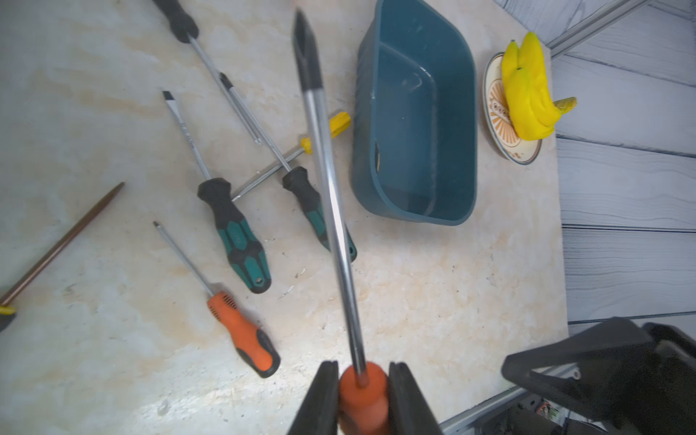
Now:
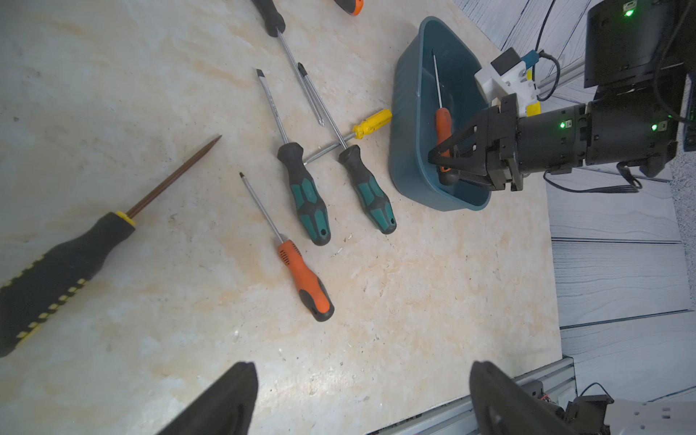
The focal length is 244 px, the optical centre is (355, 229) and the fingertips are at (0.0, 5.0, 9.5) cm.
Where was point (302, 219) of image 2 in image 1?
[234, 267]
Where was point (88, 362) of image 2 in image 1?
out of view
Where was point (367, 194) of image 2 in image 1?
[317, 223]
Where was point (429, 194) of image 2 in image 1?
[396, 216]
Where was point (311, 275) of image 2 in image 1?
[249, 329]
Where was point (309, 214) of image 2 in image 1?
[238, 263]
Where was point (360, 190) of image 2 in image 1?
[309, 219]
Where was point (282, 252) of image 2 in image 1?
[212, 307]
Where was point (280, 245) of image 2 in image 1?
[210, 300]
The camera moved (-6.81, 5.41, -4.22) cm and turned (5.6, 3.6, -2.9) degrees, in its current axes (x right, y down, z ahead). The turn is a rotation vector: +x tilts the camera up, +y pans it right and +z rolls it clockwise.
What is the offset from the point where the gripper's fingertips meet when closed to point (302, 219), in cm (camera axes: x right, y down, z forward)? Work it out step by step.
Match in image 1: (234, 267)
Lens distortion: small
Corrected for the turn = (234, 267) rotated by (-5.6, -3.6, 2.9) degrees = (209, 287)
Disparity in x = 209 − 302 = -93 px
Pixels from centre = 209 − 355 = -146 px
Depth = (focal length × move right − pixels from centre × move ahead) ÷ disparity = (244 × (-6.81) − (-146) × (-4.22)) ÷ (-93) = (-1661.64 − 616.12) ÷ (-93) = -2277.76 ÷ (-93) = 24.5 cm
Right of the camera = (x − centre x) × depth ÷ focal length = (302 − 355) × 24.5 ÷ 244 = -5.3 cm
Down from the camera = (y − centre y) × depth ÷ focal length = (219 − 229) × 24.5 ÷ 244 = -1.0 cm
From the fingertips = (right, down, depth) − fingertips = (-5.3, -1.0, 24.5) − (0.0, 5.0, 9.5) = (-5.3, -6.0, 15.0) cm
Would the fingertips close on that exact spot? no
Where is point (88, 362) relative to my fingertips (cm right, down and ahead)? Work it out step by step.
Match in image 1: out of view, so can't triangulate
Depth by eye ≈ 16.3 cm
Right of the camera ≈ -18.0 cm
Down from the camera ≈ 8.3 cm
From the fingertips = (right, down, depth) − fingertips = (-18.0, 8.3, 16.3) − (0.0, 5.0, 9.5) = (-18.0, 3.3, 6.8) cm
Would the fingertips close on that exact spot? no
